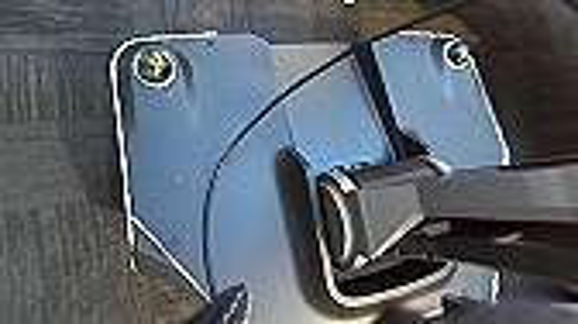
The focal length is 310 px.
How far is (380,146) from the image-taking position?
52.6 cm

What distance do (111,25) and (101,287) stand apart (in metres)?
0.550

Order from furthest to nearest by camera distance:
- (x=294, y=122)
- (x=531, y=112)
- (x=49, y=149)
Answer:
(x=531, y=112) → (x=49, y=149) → (x=294, y=122)

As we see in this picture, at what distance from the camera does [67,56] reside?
62.6 cm

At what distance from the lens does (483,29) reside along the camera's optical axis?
1158 millimetres

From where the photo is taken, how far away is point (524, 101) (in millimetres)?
1173

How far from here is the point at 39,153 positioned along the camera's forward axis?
0.591 metres

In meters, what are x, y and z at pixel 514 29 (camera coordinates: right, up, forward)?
(0.916, 0.564, 1.222)

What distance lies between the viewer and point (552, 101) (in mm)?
1222

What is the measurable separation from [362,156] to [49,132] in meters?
0.598

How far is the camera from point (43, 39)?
617 mm

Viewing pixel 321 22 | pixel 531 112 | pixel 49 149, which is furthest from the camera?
pixel 531 112

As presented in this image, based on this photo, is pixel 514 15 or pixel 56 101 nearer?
pixel 56 101

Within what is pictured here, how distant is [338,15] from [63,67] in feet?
2.273

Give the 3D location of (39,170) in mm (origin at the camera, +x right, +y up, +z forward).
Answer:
(-472, 0, 589)

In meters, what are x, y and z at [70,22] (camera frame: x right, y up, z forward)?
(-0.447, 0.309, 0.639)

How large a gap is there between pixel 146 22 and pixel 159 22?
0.029m

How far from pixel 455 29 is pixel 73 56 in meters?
1.178

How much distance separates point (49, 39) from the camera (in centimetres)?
62.2

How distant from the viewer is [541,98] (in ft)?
3.956

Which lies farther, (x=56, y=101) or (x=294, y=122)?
(x=56, y=101)

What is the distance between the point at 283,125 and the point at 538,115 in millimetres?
1231

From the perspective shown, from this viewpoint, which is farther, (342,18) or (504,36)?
(504,36)
